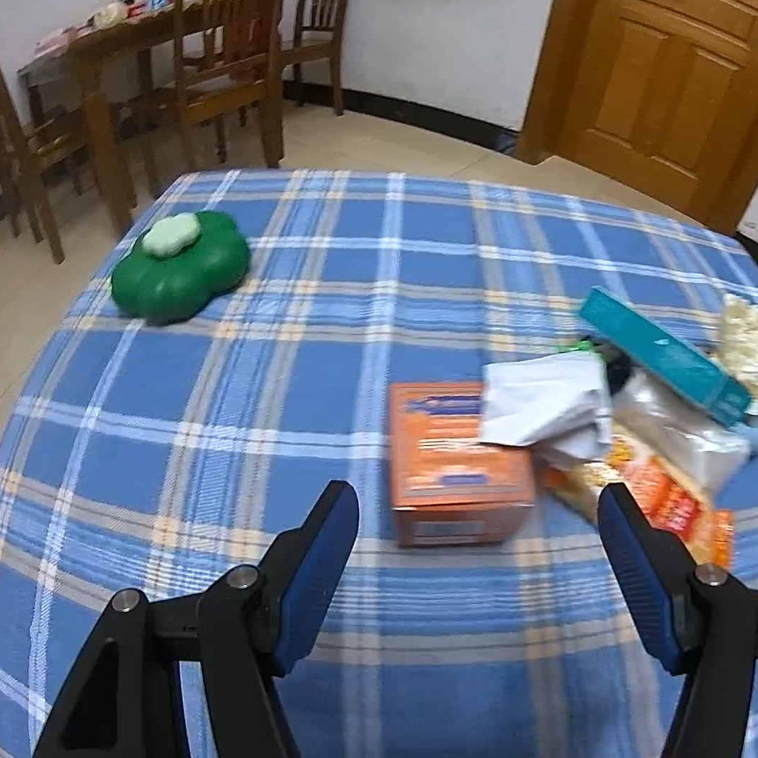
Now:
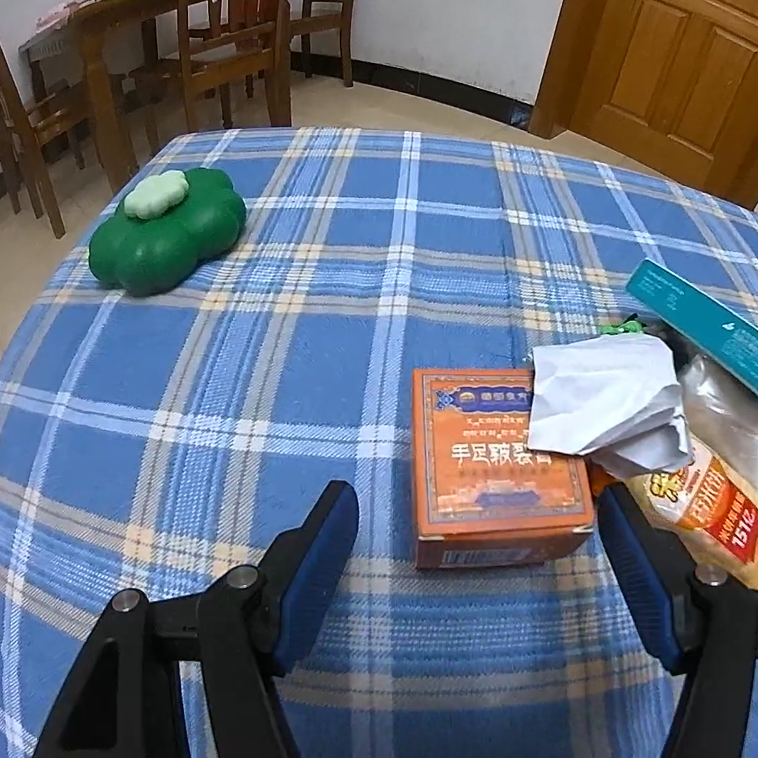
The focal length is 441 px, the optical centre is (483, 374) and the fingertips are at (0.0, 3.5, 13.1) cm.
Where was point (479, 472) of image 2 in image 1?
[441, 460]
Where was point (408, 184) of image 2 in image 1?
[392, 224]
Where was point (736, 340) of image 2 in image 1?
[667, 354]
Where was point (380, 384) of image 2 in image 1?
[368, 398]
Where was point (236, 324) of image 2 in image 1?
[246, 350]
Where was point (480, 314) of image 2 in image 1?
[453, 339]
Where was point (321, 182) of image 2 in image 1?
[315, 223]
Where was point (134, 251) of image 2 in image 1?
[155, 286]
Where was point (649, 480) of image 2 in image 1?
[591, 473]
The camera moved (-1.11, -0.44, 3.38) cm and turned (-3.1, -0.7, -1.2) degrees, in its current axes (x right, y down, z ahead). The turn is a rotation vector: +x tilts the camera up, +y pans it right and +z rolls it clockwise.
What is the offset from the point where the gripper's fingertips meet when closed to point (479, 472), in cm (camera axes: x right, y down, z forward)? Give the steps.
Same point in image 1: (441, 460)
Lens distortion: small
Without the rotation = (441, 460) rotated by (3.1, 0.7, 1.2) degrees = (445, 435)
Disparity in y = 435 - 472 = -37 px
Pixels from centre = 435 - 374 = 61 px
Depth = (focal length * move down - pixels from centre * move ahead) / disparity = (441 * (-0.44) - 61 * 3.38) / (-37) = (-194.04 - 206.18) / (-37) = -400.22 / (-37) = 10.8 cm
Right of the camera = (x - centre x) * depth / focal length = (479 - 483) * 10.8 / 441 = -0.1 cm
Down from the camera = (y - centre y) * depth / focal length = (472 - 374) * 10.8 / 441 = 2.4 cm
From the fingertips = (right, down, depth) - fingertips = (-0.1, 2.4, 10.8) - (0.0, 3.5, 13.1) = (-0.1, -1.1, -2.3) cm
Between the fingers? maybe
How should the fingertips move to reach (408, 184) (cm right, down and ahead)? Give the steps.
Same point in image 1: (392, 224)
Lens distortion: too large to triangulate
Depth by eye ~ 25.6 cm
Right of the camera ~ -4.7 cm
Down from the camera ~ -11.9 cm
From the fingertips = (right, down, depth) - fingertips = (-4.7, -11.9, 25.6) - (0.0, 3.5, 13.1) = (-4.7, -15.4, 12.5) cm
Between the fingers? no
